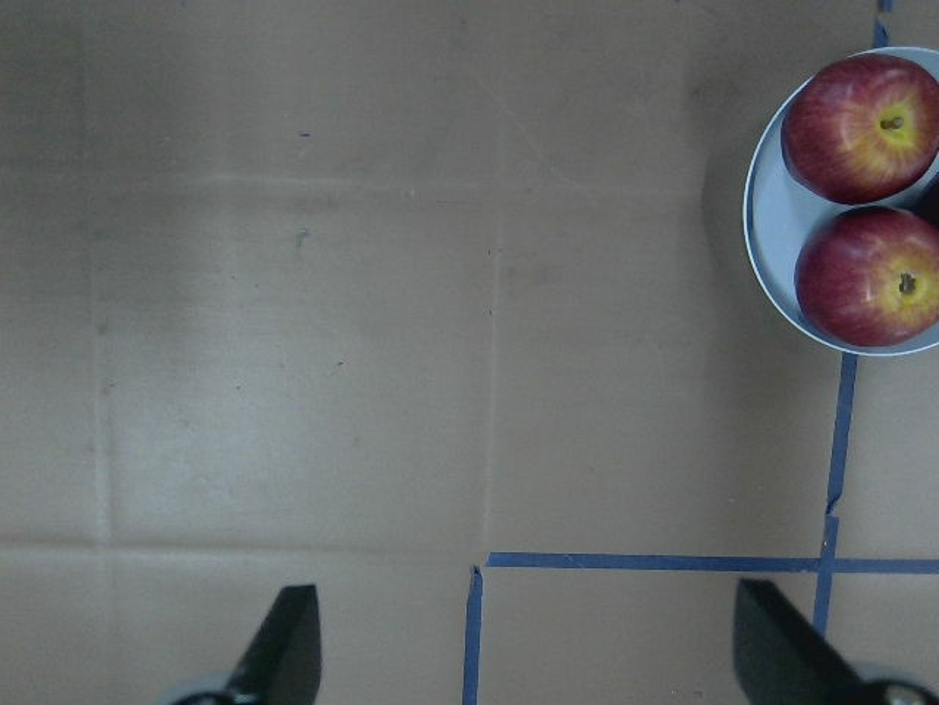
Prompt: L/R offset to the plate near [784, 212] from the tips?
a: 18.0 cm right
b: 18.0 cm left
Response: a

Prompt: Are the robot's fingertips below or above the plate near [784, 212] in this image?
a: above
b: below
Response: b

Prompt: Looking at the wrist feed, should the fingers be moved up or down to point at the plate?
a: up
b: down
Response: a

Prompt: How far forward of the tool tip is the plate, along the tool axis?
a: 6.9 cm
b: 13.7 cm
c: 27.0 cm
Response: c

